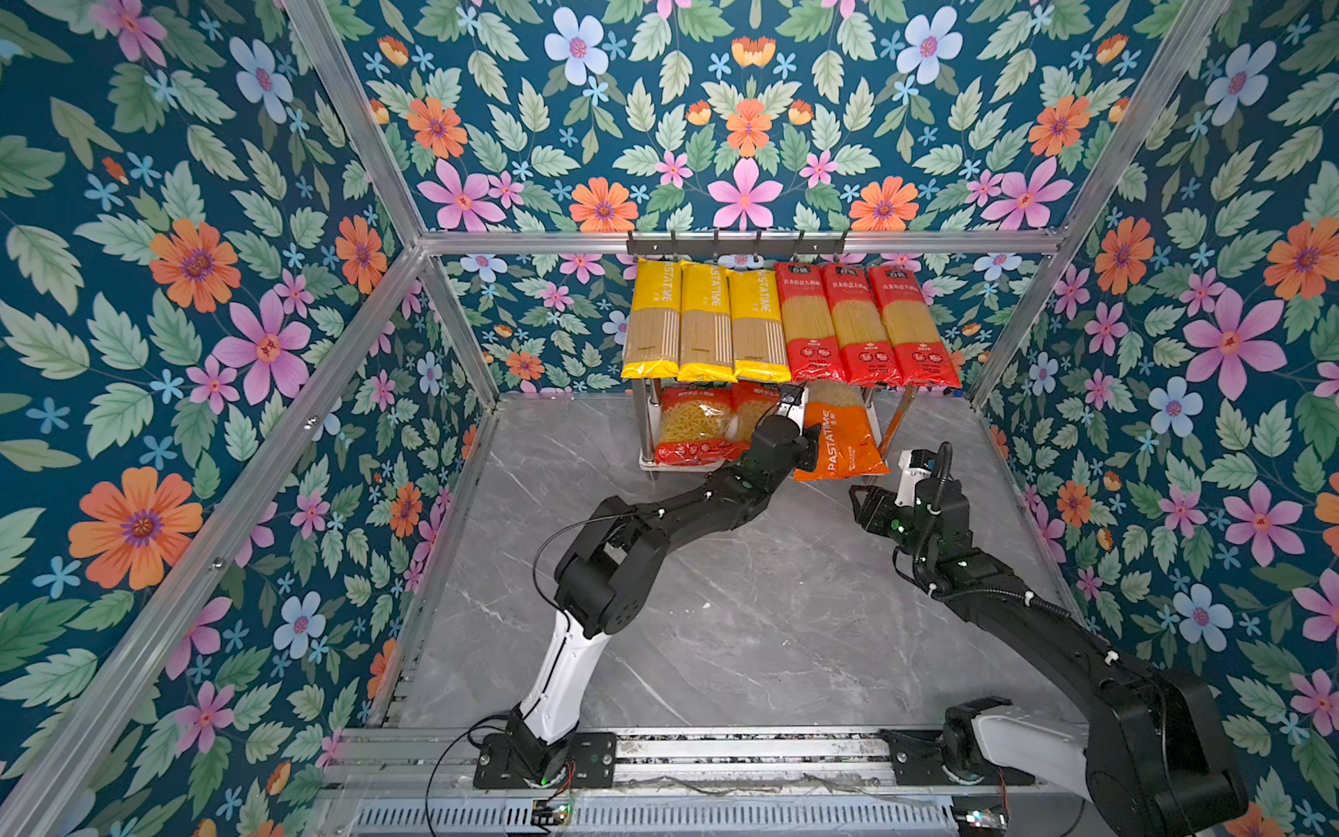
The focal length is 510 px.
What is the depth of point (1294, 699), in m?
0.60
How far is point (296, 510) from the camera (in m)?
0.71
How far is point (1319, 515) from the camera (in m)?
0.58
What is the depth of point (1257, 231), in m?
0.63
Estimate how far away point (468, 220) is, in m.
0.93
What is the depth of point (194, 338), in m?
0.57
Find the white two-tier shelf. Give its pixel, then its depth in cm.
(646, 462), 103.0 cm
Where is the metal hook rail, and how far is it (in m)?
(758, 247), 0.933 m
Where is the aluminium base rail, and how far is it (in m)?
(857, 764), 0.765 m
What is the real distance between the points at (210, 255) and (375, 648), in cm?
63.0
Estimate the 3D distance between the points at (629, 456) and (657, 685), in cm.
47.3
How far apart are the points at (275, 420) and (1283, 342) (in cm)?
125.0
